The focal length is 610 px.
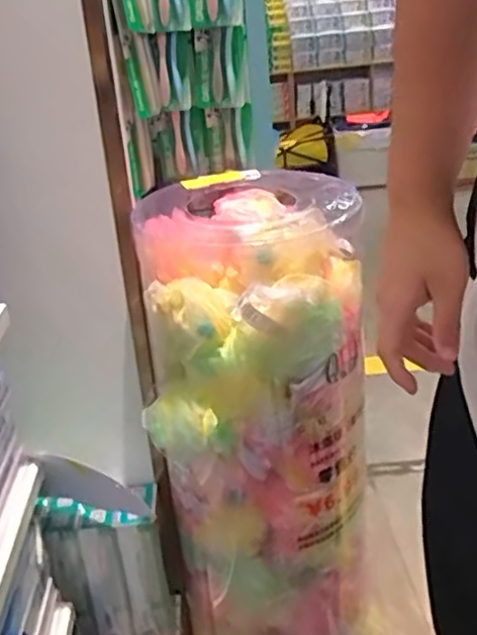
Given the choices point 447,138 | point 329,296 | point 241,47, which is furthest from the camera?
point 241,47

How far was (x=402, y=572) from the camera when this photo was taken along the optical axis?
1386 millimetres

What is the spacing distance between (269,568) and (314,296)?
0.402 meters

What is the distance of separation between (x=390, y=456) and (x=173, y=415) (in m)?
1.018

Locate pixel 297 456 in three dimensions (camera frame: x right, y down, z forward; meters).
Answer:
(0.071, 0.167, 0.798)

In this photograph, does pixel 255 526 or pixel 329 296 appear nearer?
pixel 329 296

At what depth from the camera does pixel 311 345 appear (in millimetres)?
742

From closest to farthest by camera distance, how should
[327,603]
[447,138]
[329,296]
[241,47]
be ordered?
[447,138], [329,296], [241,47], [327,603]

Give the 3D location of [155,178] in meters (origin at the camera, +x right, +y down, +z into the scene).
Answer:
(-0.131, -0.220, 0.925)

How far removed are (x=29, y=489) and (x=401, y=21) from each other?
66.6 cm

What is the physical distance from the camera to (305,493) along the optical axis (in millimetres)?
826

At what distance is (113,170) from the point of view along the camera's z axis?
80.5cm

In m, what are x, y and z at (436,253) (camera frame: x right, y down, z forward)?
(0.157, -0.053, 0.496)

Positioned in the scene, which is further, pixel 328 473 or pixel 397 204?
pixel 328 473

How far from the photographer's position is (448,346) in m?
0.513

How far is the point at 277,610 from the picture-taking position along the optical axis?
92.1 cm

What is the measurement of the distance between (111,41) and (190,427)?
504mm

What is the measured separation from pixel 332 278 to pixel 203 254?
0.539 ft

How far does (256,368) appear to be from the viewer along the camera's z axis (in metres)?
0.732

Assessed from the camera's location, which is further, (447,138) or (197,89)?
(197,89)

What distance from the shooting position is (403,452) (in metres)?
1.625

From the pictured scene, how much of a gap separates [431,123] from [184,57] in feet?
1.586

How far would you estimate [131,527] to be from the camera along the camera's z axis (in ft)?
3.028
